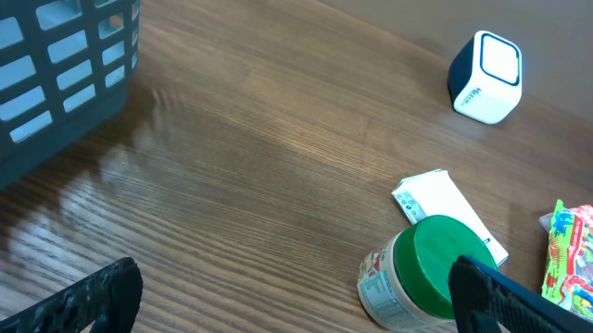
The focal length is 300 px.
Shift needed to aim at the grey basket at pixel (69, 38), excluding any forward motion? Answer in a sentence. I'd say 136 millimetres left and 63 millimetres up.
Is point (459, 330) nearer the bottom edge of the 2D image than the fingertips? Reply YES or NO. YES.
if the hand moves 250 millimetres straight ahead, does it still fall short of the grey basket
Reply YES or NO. NO
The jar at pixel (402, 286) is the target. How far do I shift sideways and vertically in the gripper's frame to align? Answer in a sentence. Move 71 millimetres right and 87 millimetres down.
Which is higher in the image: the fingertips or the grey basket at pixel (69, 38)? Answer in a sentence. In the image, the grey basket at pixel (69, 38) appears higher than the fingertips.
